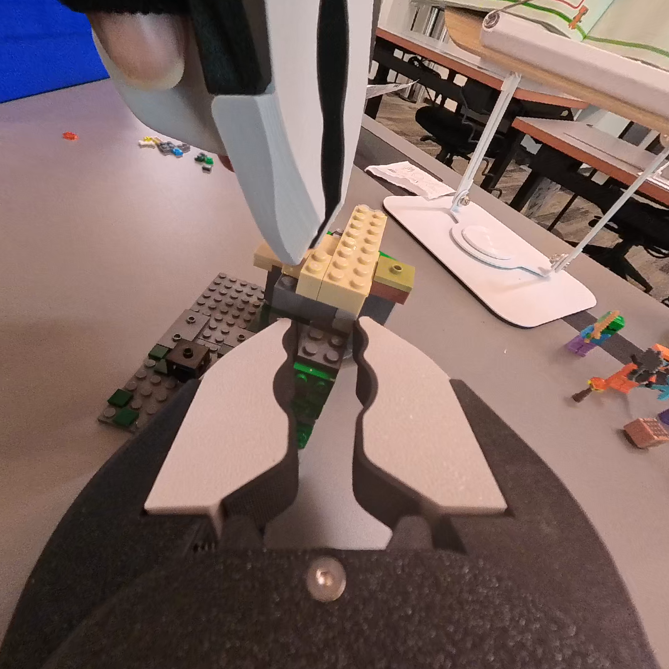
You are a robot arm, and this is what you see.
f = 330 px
Question: Which has the lower depth value, pixel (502, 211) or pixel (624, 137)?
Answer: Of pixel (502, 211) and pixel (624, 137), nearest the camera position is pixel (502, 211).

Question: Of pixel (566, 451) and pixel (525, 96), which sits deeper in the scene?
Answer: Measured from the camera, the farther of pixel (566, 451) and pixel (525, 96) is pixel (525, 96).

Question: Please report the distance between the lens and pixel (39, 271). In mm, please.
Answer: The range from the camera to pixel (39, 271) is 205 millimetres.

Question: Let me know the depth of pixel (636, 238). In mm, please.
Answer: In this image, the depth of pixel (636, 238) is roughly 1736 millimetres.

Question: Checking: how far is pixel (438, 404) from my camera right now? In mm, please.
Answer: From where the picture was taken, pixel (438, 404) is about 86 millimetres away.

